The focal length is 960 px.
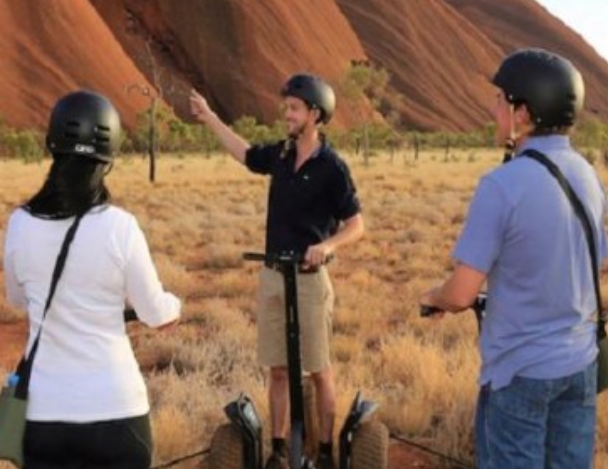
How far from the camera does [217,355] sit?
9.36 metres

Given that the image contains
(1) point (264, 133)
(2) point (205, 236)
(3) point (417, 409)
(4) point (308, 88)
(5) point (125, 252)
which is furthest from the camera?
(1) point (264, 133)

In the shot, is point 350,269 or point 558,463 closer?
point 558,463

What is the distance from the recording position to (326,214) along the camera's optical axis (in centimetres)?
534

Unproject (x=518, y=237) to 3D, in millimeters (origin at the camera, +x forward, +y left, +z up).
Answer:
(2934, -645, -11)

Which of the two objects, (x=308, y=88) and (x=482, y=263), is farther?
(x=308, y=88)

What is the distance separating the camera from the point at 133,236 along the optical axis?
284 cm

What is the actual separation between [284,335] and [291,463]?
2.31 feet

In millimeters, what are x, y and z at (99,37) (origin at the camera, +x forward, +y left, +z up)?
(75179, 15853, 15224)

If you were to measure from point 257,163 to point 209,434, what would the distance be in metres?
2.24

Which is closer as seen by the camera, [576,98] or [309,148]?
[576,98]

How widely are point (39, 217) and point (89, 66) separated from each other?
7188 cm

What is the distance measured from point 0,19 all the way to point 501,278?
73.0m

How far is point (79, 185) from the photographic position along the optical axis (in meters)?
2.81

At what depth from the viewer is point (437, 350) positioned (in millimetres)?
9168

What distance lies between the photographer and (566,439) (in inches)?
122

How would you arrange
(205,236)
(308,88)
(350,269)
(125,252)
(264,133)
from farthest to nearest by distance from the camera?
1. (264,133)
2. (205,236)
3. (350,269)
4. (308,88)
5. (125,252)

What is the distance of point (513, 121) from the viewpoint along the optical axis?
3098 mm

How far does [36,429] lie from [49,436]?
5cm

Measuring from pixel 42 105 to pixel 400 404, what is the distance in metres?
64.2

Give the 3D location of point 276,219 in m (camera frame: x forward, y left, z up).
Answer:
(5.33, 0.15, 0.08)

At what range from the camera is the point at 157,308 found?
2882 mm

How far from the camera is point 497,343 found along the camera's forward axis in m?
3.05
